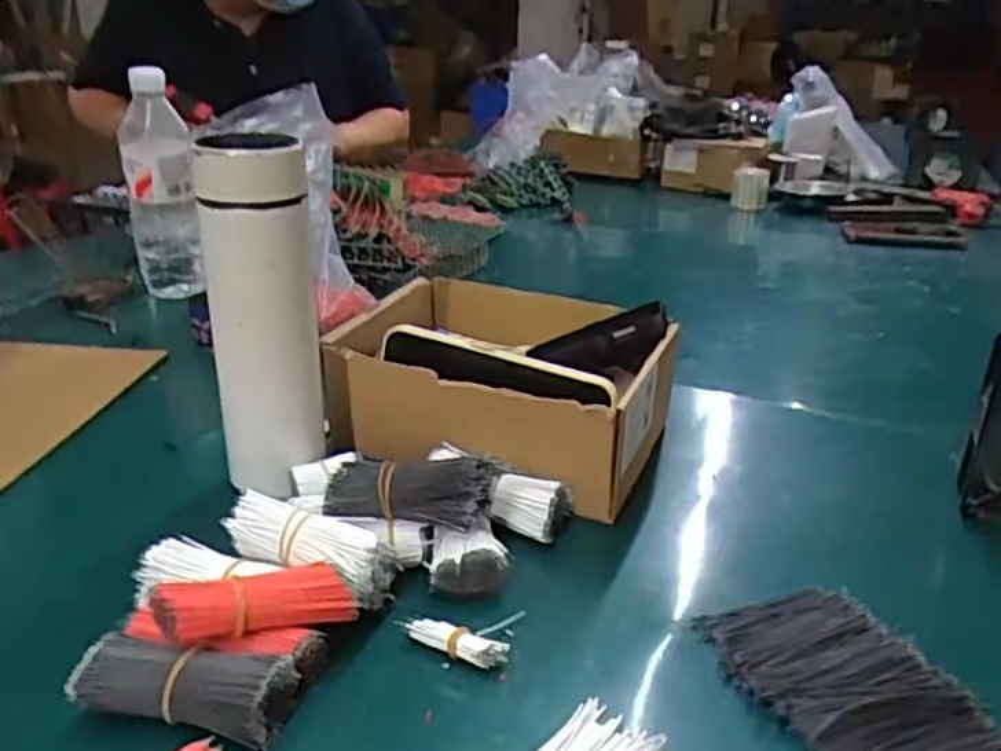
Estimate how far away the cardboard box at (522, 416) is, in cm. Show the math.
Opposite edges: (322, 359), (670, 407)
True size ≈ 25.4 cm
Size in the image = √((670 - 322)² + (407 - 359)²) = 351 px
Focal length ≈ 830 px
Distance = focal length · true size / size in the image = 830 · 25.4 / 351 = 60.1 cm
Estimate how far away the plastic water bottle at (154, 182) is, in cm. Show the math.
Opposite edges: (142, 65), (181, 300)
True size ≈ 22.8 cm
Size in the image = √((181 - 142)² + (300 - 65)²) = 238 px
Distance = focal length · true size / size in the image = 830 · 22.8 / 238 = 79.5 cm
